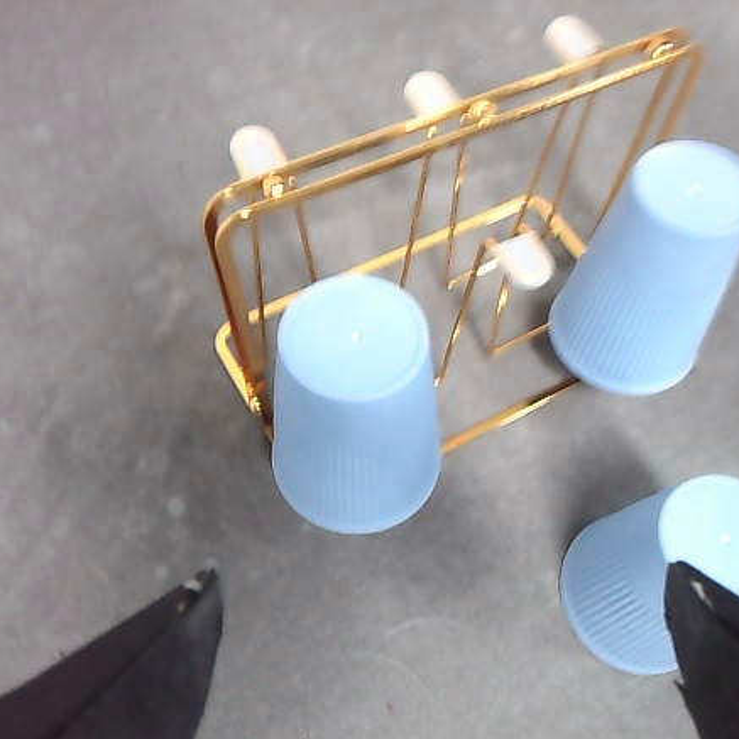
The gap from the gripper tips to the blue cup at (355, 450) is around 18.0 centimetres.
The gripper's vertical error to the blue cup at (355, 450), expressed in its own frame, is 5.1 centimetres down.
